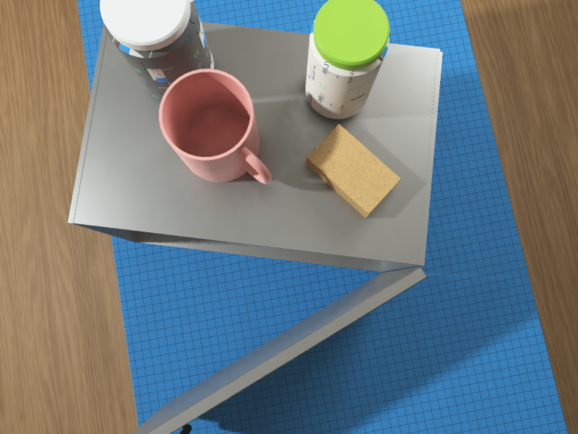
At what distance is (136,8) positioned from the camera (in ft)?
1.542

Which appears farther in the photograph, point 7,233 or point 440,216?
point 7,233

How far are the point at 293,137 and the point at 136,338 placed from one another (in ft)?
1.419

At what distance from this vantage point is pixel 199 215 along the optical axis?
594mm

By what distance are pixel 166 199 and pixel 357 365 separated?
0.416 metres

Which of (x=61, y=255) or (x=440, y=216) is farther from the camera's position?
(x=61, y=255)

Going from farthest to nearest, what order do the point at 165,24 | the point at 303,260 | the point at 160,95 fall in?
the point at 303,260 → the point at 160,95 → the point at 165,24

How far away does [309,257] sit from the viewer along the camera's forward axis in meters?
0.836

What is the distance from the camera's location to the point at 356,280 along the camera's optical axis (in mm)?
838

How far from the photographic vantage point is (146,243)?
840mm

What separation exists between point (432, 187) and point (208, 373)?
46.4cm

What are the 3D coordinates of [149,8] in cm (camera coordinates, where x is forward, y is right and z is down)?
(47.0, -12.4, -18.6)

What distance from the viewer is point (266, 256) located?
32.94 inches

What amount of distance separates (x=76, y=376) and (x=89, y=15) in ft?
3.142

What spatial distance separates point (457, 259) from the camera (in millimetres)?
842

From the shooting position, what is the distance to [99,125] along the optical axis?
60.8 centimetres

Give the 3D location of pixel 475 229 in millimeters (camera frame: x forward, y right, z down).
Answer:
(849, 300, 20)
